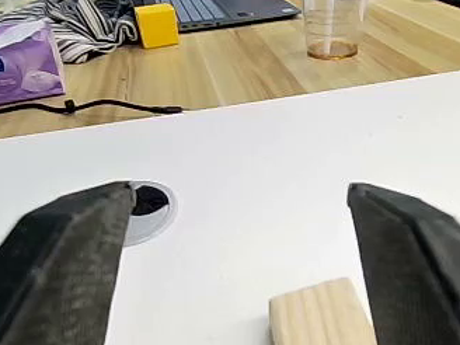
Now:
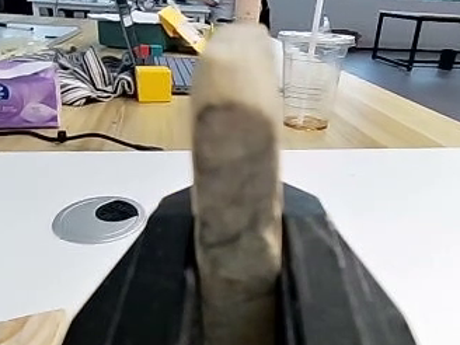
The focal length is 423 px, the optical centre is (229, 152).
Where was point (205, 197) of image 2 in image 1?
moved
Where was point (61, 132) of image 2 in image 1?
[68, 101]
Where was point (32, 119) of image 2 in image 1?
[35, 89]
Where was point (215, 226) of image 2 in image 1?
moved
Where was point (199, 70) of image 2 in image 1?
moved
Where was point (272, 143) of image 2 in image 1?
moved
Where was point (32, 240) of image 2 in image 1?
hidden
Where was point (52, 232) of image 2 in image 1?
hidden
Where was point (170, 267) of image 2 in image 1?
on the gripper
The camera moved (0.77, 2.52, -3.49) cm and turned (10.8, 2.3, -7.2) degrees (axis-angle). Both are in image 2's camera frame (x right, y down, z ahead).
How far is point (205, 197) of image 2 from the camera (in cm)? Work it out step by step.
Same point in image 1: it moved, so can't triangulate
Depth by eye ≈ 6.0 cm
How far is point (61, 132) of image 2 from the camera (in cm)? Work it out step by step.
Same point in image 1: (68, 101)
Lens distortion: small
Without the rotation = (68, 101) rotated by (-10.8, -2.3, 7.2) degrees = (53, 160)
Shift in y = 160 − 132 = 28 px
Pixels from centre = 160 − 152 = 8 px
Depth = (focal length × move down − pixels from centre × move ahead) ÷ shift = (423 × 2.52 − 8 × (-3.49)) ÷ 28 = (1065.96 − (-27.92)) ÷ 28 = 1093.88 ÷ 28 = 39.1 cm
